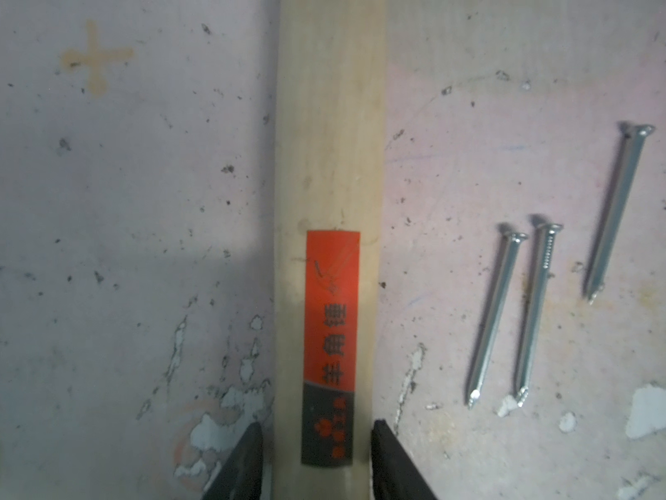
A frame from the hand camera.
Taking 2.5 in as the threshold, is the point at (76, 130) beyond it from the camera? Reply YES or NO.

YES

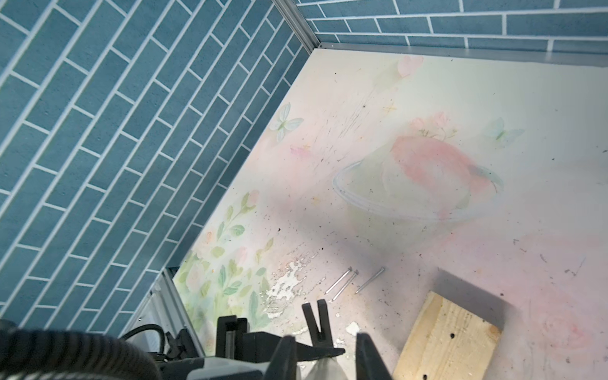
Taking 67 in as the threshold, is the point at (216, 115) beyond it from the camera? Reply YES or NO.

NO

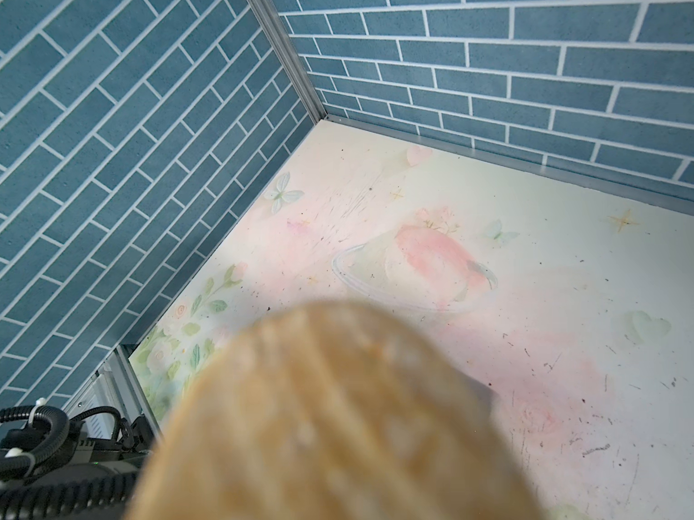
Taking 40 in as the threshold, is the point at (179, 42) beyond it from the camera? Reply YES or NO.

NO

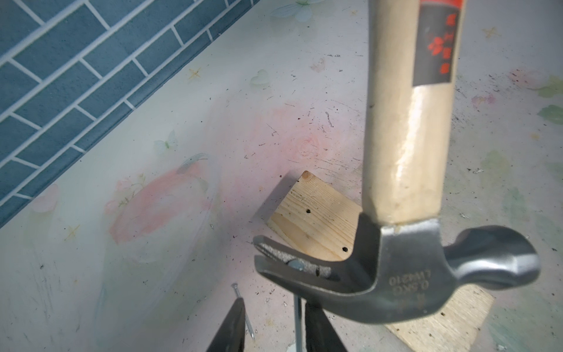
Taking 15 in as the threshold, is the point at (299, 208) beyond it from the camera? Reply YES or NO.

NO

